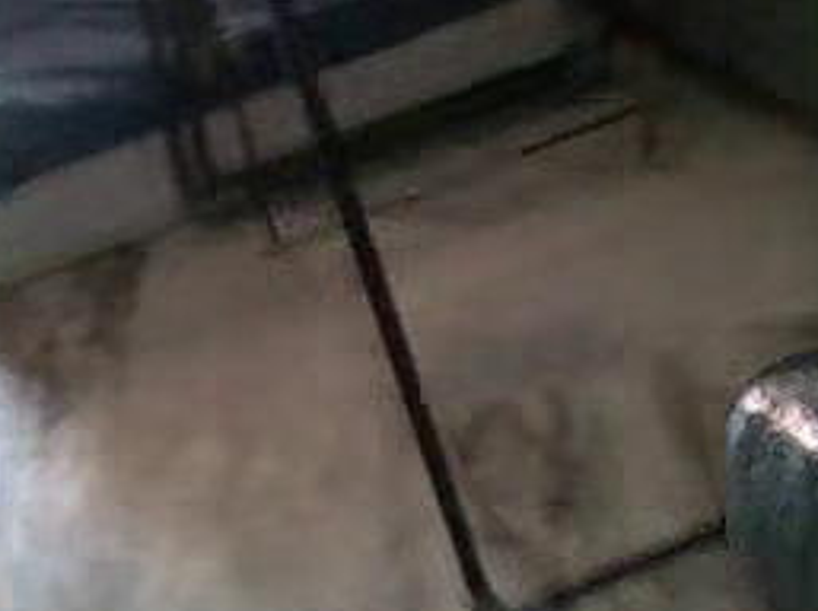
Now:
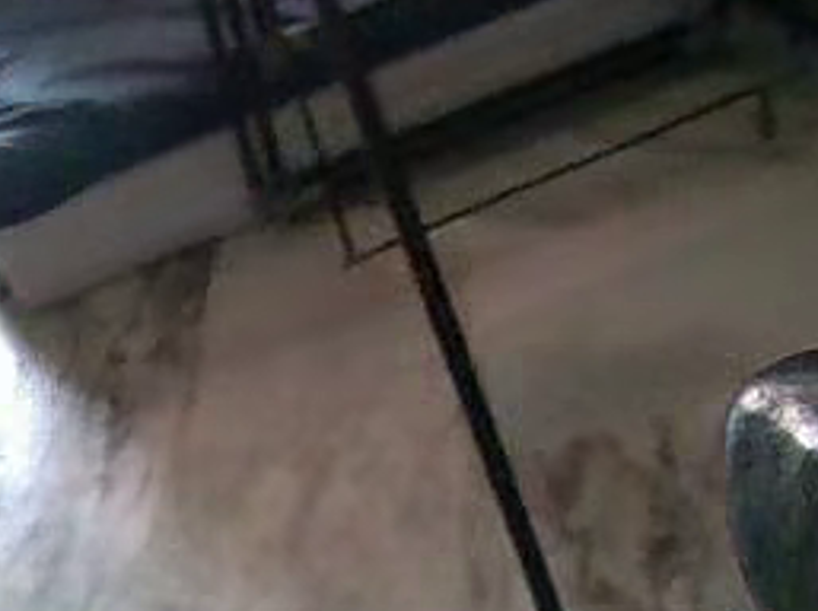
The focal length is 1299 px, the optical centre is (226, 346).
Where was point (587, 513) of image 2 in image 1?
[490, 472]
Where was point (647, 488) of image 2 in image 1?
[544, 450]
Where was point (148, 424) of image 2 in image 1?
[82, 402]
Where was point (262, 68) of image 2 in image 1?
[197, 76]
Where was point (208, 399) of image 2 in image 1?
[140, 379]
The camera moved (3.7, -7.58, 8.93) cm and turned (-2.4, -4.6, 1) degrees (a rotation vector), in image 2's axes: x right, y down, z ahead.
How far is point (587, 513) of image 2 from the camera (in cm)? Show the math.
Match in image 1: (490, 472)
Lens distortion: small
With the camera's turn undone = (490, 472) rotated by (2.4, 4.6, -1) degrees = (601, 414)
Shift in y = 414 - 513 = -99 px
Pixels from centre = 414 - 346 = 68 px
Depth = (focal length * move down - pixels from centre * move ahead) / shift = (1299 * (-7.58) - 68 * 8.93) / (-99) = (-9846.42 - 607.24) / (-99) = -10453.66 / (-99) = 105.6 cm
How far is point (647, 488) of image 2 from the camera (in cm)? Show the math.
Match in image 1: (544, 450)
Lens distortion: small
With the camera's turn undone = (544, 450) rotated by (2.4, 4.6, -1) degrees = (657, 391)
Shift in y = 391 - 488 = -97 px
Pixels from centre = 391 - 346 = 45 px
Depth = (focal length * move down - pixels from centre * move ahead) / shift = (1299 * (-7.58) - 45 * 8.93) / (-97) = (-9846.42 - 401.85) / (-97) = -10248.27 / (-97) = 105.7 cm
